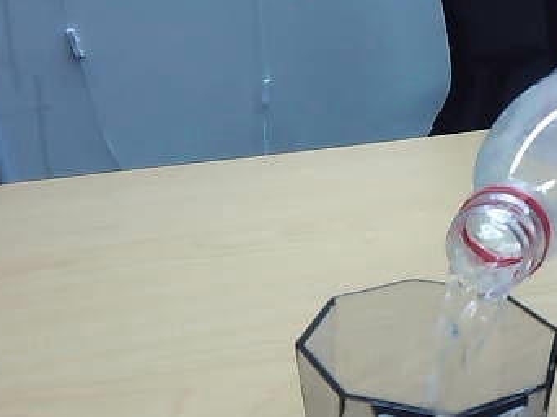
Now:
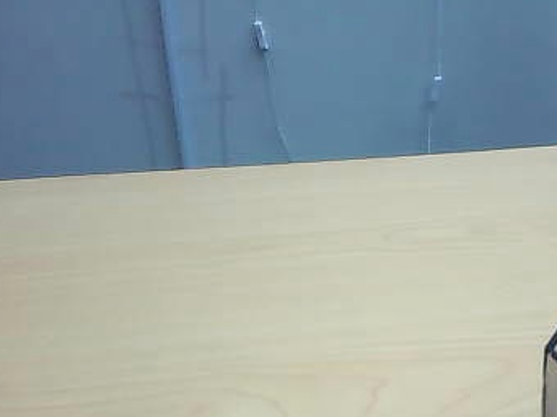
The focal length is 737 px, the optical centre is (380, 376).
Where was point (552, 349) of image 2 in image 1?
[303, 345]
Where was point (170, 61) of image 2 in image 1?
out of view
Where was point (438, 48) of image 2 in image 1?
[265, 50]
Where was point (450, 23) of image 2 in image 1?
[273, 25]
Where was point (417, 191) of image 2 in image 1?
[230, 195]
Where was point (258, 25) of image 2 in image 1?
[70, 32]
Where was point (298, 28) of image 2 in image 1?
[115, 33]
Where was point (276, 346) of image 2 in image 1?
[73, 366]
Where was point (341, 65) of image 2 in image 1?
[165, 71]
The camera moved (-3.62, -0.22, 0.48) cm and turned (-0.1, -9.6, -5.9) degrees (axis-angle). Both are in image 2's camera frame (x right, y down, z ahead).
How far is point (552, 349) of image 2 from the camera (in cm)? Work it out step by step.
Match in image 1: (303, 345)
Lens distortion: small
Corrected for the turn = (303, 345) rotated by (0.1, 9.6, 5.9) degrees = (430, 342)
Parallax in x = 430 − 552 = -122 px
Pixels from centre = 430 − 380 = 50 px
Depth = (focal length × move right − pixels from centre × move ahead) ÷ parallax = (737 × (-3.62) − 50 × 0.48) ÷ (-122) = (-2667.94 − 24) ÷ (-122) = -2691.94 ÷ (-122) = 22.1 cm
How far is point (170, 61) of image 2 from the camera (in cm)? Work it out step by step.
Match in image 1: out of view, so can't triangulate
Depth ≈ 165.6 cm
